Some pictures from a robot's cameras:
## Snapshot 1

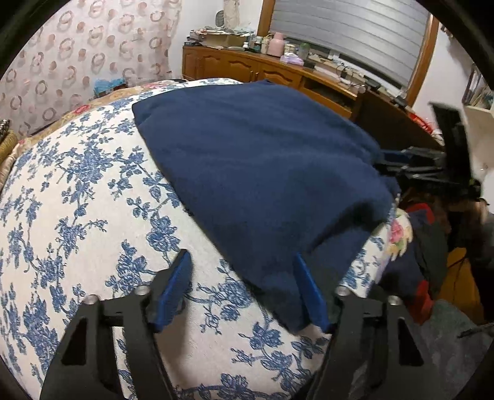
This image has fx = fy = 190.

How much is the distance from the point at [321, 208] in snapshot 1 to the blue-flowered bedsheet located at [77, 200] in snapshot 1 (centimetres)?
I get 22.0 centimeters.

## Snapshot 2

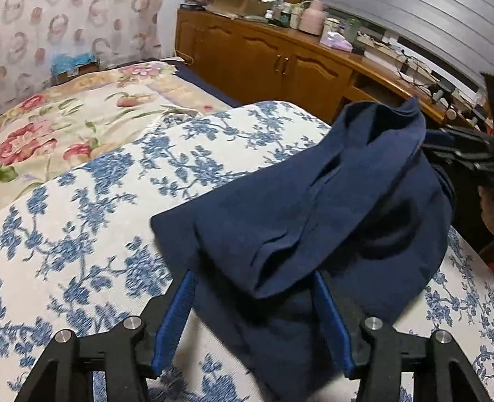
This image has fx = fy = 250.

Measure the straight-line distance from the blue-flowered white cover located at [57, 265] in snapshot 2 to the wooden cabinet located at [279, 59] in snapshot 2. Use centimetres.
134.7 centimeters

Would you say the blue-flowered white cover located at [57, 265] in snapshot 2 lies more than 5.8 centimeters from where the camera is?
yes

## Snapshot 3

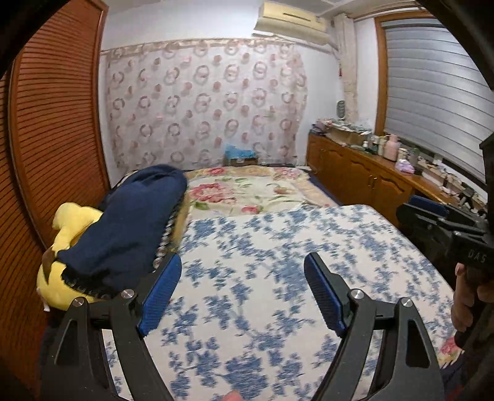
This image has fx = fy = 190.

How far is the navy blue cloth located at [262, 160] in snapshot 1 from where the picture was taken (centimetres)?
It's roughly 16.4 centimeters from the lens.

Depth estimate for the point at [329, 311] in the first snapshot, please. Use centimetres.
6.4 centimeters, roughly.

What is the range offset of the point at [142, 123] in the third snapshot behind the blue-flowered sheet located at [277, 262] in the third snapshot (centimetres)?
Something like 136.9 centimeters.

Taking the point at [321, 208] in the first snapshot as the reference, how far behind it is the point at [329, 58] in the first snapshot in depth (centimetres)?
91.7 centimeters behind.

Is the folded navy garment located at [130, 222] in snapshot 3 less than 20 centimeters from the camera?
no

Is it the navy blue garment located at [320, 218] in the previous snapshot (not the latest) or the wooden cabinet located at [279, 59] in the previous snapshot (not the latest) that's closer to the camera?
The navy blue garment is closest.

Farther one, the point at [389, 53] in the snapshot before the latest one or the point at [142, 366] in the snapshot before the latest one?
The point at [389, 53] in the snapshot before the latest one sits farther back.

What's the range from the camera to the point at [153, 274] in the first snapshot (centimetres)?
The point at [153, 274] in the first snapshot sits about 11.3 centimeters away.

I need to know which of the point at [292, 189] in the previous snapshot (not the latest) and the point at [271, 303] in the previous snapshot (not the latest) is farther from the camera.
My answer is the point at [292, 189] in the previous snapshot (not the latest).

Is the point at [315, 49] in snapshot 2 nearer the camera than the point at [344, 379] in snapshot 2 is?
no

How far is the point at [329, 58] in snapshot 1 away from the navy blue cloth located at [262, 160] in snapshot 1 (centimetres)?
~160.0 centimeters

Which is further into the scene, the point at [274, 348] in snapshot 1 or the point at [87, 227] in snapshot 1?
Farther: the point at [87, 227] in snapshot 1

